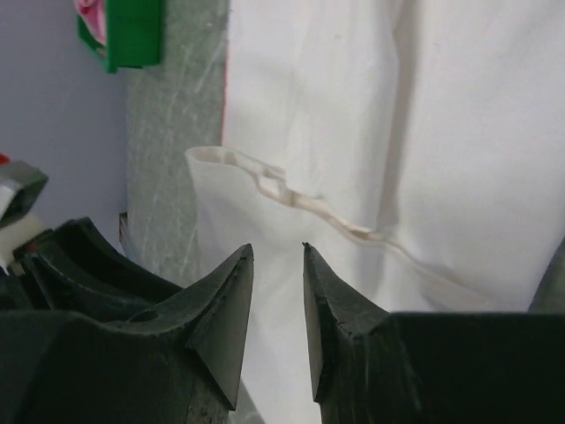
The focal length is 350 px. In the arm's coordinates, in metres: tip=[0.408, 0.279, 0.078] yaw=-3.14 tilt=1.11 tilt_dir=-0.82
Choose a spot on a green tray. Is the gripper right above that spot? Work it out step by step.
Green tray: pixel (133, 36)
Where the gripper would land: (379, 233)
Offset right in the picture ~ -0.340 m
Offset up in the picture ~ 0.181 m
Picture right, in the arm's axes = (cos(yaw), sin(yaw)) = (cos(-3.14), sin(-3.14)) = (-1.000, -0.002)
Picture up, in the arm's axes = (-sin(yaw), cos(yaw)) = (0.002, -1.000)
Move = offset right * picture right + offset up * picture up = -0.340 * (-1.000, -0.002) + 0.181 * (0.002, -1.000) = (0.340, -0.180) m
Target = tip + move = (0.408, 0.279) + (0.340, -0.180) = (0.748, 0.099) m
Length of the move = sqrt(0.340**2 + (-0.180)**2) = 0.385 m
Lined up (within 0.02 m)? 0.385 >= 0.02, so no
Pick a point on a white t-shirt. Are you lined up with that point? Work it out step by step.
White t-shirt: pixel (441, 132)
Where the gripper would land: (379, 233)
Offset right in the picture ~ 0.033 m
Offset up in the picture ~ 0.051 m
Picture right, in the arm's axes = (cos(yaw), sin(yaw)) = (cos(-3.14), sin(-3.14)) = (-1.000, -0.002)
Picture up, in the arm's axes = (-sin(yaw), cos(yaw)) = (0.002, -1.000)
Move = offset right * picture right + offset up * picture up = 0.033 * (-1.000, -0.002) + 0.051 * (0.002, -1.000) = (-0.033, -0.051) m
Target = tip + move = (0.408, 0.279) + (-0.033, -0.051) = (0.375, 0.228) m
Length of the move = sqrt((-0.033)**2 + (-0.051)**2) = 0.061 m
Lined up (within 0.02 m)? 0.061 >= 0.02, so no
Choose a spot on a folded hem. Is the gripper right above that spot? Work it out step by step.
Folded hem: pixel (291, 193)
Where the gripper would land: (379, 233)
Offset right in the picture ~ -0.078 m
Offset up in the picture ~ 0.014 m
Picture right, in the arm's axes = (cos(yaw), sin(yaw)) = (cos(-3.14), sin(-3.14)) = (-1.000, -0.002)
Picture up, in the arm's axes = (-sin(yaw), cos(yaw)) = (0.002, -1.000)
Move = offset right * picture right + offset up * picture up = -0.078 * (-1.000, -0.002) + 0.014 * (0.002, -1.000) = (0.078, -0.014) m
Target = tip + move = (0.408, 0.279) + (0.078, -0.014) = (0.486, 0.265) m
Length of the move = sqrt(0.078**2 + (-0.014)**2) = 0.079 m
Lined up (within 0.02 m)? 0.079 >= 0.02, so no
